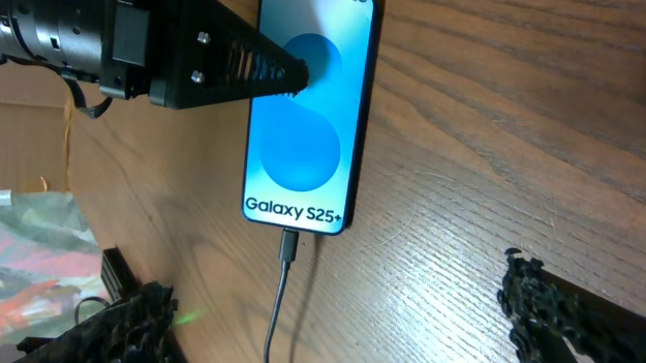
1. Can you tell how far the spot at pixel (170, 192) is from the camera?
I'd say 42.5 cm.
2. how far the spot at pixel (20, 201) from the spot at pixel (351, 308)
Roughly 90.2 cm.
3. Could you estimate how far the spot at pixel (402, 81) is from the camera?
It's 20.0 cm away.
4. Is the spot at pixel (20, 201) nearer than 150 cm to the camera or not? Answer yes or no.
yes
5. What is the direct line distance between the spot at pixel (359, 191) and the spot at pixel (258, 110)?
Just about 8.9 cm.
